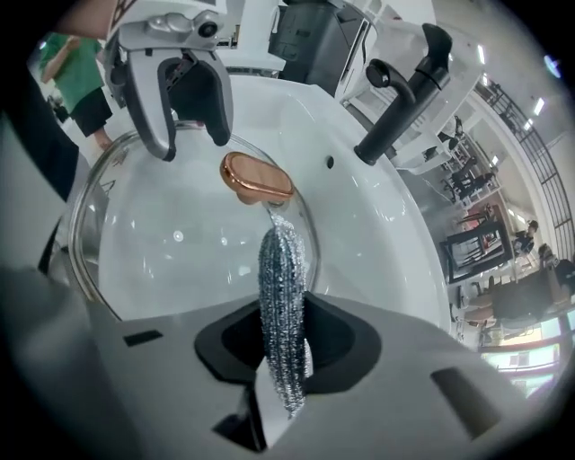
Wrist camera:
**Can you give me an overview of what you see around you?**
I see a white basin with a round glass lid in it, and a silvery scrubber is in front of the lid's handle, at my gripper. Another gripper reaches in from the upper left, and a faucet stands at the basin's edge. Behind it is a large bright room with furniture, and a person in a green top is at the left.

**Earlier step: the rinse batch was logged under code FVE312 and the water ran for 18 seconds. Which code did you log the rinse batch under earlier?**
The rinse batch was logged under code FVE312.

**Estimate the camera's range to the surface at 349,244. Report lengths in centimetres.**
19.1

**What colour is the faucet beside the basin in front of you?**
Black

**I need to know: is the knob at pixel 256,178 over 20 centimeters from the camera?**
no

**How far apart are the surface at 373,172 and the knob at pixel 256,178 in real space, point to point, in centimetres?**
19.1

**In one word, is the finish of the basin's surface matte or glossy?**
Glossy

